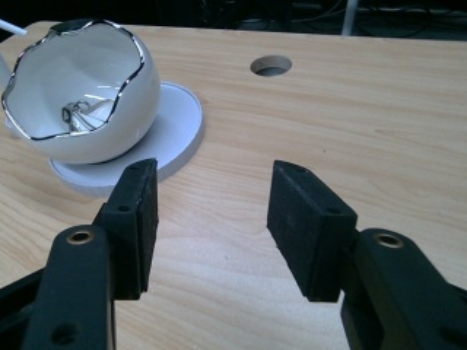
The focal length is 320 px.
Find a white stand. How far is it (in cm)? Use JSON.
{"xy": [174, 134], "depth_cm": 30.9}
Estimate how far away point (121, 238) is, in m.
0.075
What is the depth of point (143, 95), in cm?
25.8
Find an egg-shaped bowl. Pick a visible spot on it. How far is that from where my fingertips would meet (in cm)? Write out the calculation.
Where the fingertips would meet: pixel (212, 193), depth ≈ 11.2 cm
Egg-shaped bowl: pixel (86, 91), depth ≈ 33.0 cm
Ahead = object depth − fingertip depth = 33.0 − 11.2 = 21.8 cm
Right of the fingertips ≈ -11.4 cm
Down from the fingertips ≈ -9.4 cm
Distance = √(ahead² + right² + down²) = √(21.8² + (-11.4)² + (-9.4)²) = 26.3 cm
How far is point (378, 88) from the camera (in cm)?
32.1
